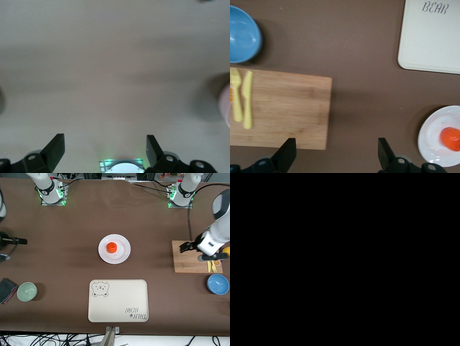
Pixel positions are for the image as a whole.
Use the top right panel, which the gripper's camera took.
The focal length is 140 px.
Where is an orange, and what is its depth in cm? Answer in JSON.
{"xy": [450, 139], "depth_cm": 46.8}
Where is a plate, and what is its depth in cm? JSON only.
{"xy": [429, 139], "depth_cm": 49.1}
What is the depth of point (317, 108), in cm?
42.9
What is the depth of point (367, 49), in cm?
43.1
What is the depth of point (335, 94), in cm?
44.1
